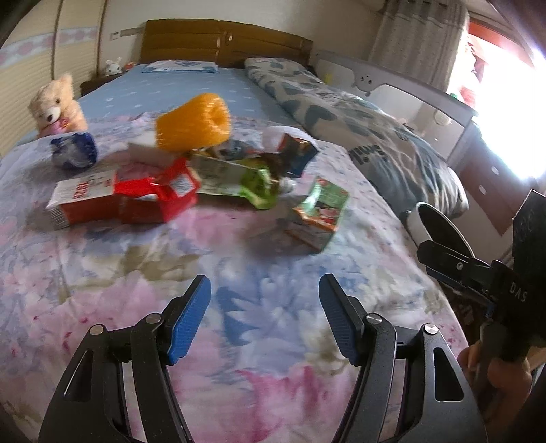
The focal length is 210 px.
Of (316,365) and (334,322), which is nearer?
(334,322)

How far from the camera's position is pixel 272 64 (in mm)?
1535

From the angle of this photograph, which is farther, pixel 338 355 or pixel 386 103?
pixel 386 103

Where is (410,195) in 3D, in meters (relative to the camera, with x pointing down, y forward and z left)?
(-0.070, 0.432, -0.371)

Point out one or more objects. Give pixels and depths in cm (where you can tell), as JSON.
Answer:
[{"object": "orange ring", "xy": [193, 123]}, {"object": "red wrapper", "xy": [164, 194], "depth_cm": 16.0}, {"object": "teddy bear", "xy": [56, 106]}, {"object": "green carton", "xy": [321, 211], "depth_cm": 21.3}, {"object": "wooden headboard", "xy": [222, 44], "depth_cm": 149.9}, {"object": "bin", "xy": [420, 225], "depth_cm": 26.3}]

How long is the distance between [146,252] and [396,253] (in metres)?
0.283

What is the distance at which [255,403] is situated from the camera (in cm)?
10.0

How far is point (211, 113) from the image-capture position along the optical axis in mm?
191

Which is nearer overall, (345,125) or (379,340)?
(379,340)

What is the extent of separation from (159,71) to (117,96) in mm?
804

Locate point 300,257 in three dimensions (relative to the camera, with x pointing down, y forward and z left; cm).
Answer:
(3.2, 19.9, -3.6)

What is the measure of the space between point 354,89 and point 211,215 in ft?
5.358

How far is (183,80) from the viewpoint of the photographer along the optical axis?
1039 millimetres

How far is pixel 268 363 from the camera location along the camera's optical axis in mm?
123

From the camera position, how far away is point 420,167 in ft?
1.590

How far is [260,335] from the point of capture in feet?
0.454

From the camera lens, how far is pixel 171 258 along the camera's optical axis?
0.542 feet

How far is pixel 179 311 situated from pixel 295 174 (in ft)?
0.780
